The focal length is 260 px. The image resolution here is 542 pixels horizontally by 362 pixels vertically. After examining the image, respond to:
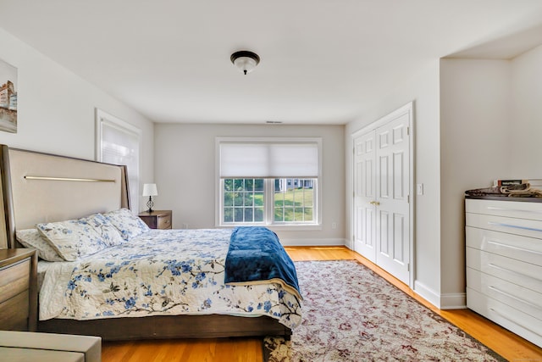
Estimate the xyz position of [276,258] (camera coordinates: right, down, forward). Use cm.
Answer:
(5, 63, 217)

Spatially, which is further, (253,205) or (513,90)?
(253,205)

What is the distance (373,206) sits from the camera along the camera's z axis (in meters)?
4.05

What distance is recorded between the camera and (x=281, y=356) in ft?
6.23

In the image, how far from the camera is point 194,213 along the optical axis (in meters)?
5.14

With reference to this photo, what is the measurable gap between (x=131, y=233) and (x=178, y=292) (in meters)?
1.32

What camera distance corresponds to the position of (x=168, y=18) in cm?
194

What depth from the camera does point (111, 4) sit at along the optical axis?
178 cm

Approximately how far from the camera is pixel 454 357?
1.87 meters

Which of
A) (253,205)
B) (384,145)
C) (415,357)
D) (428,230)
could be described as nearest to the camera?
(415,357)

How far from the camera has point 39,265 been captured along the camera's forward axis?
1992mm

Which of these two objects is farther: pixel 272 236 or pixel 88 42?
pixel 272 236

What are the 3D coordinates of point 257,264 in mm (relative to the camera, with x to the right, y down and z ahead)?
(-110, 658, 2078)

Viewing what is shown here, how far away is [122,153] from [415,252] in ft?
13.4

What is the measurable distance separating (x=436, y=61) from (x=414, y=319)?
247 centimetres

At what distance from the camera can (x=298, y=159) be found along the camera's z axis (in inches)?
208

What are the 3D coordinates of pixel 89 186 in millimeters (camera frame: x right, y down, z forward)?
(-2065, 67, 3012)

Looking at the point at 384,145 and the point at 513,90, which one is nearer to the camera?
the point at 513,90

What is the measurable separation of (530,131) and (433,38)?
132cm

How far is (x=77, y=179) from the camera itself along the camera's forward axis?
281 cm

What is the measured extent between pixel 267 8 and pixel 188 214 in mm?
4098

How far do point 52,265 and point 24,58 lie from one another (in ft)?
5.89

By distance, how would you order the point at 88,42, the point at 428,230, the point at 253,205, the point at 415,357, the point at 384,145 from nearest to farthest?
1. the point at 415,357
2. the point at 88,42
3. the point at 428,230
4. the point at 384,145
5. the point at 253,205
